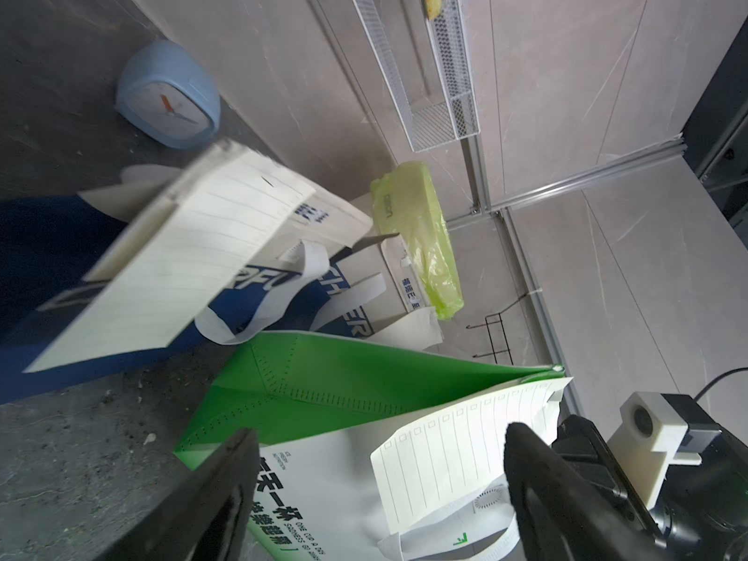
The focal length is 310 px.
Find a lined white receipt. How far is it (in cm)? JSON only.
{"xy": [439, 460], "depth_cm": 20.0}
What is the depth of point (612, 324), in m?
0.777
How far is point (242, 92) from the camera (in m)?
0.589
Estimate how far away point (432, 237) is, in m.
0.493
